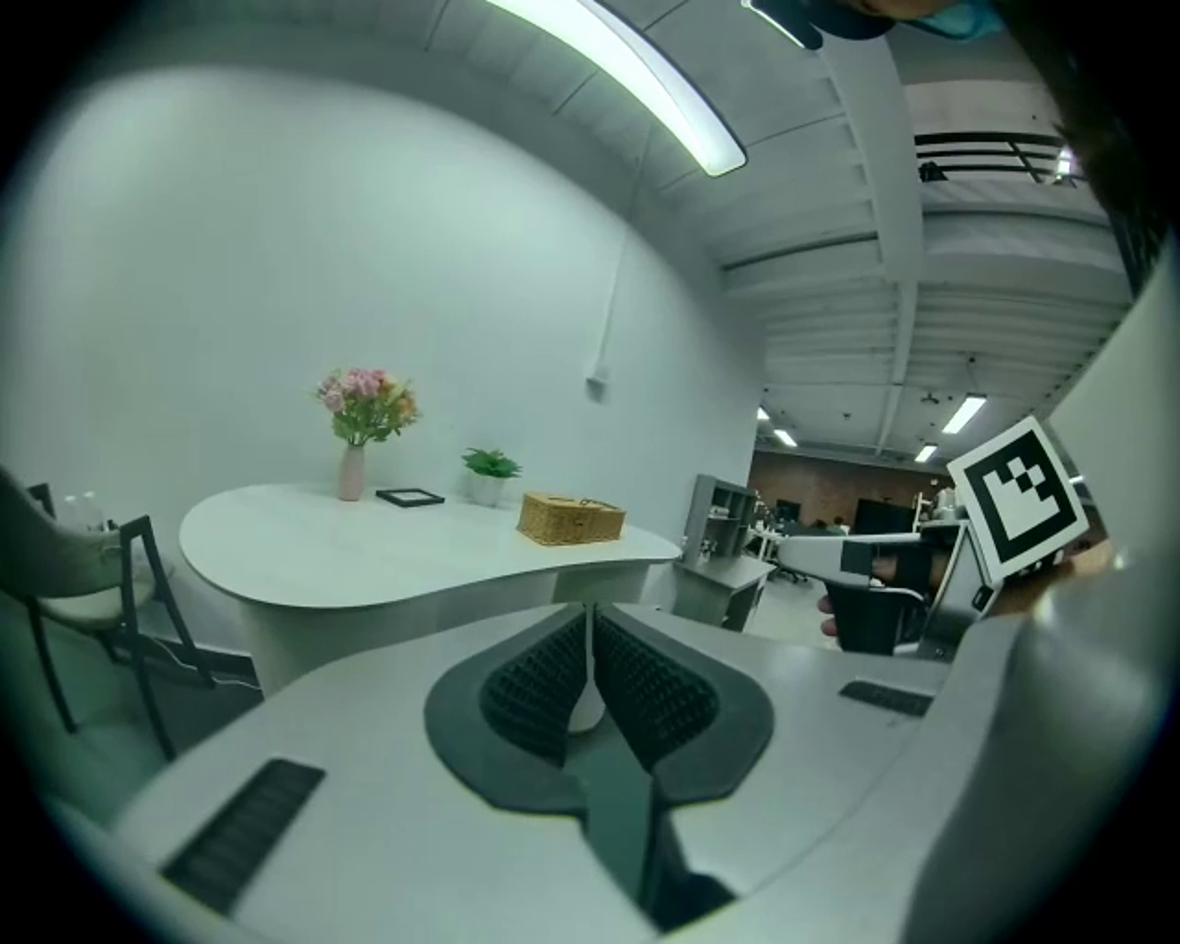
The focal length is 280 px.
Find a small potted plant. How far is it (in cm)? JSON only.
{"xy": [489, 467], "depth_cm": 83.3}
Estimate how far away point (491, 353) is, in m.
0.909
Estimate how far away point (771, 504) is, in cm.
506.5
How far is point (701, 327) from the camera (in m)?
1.713
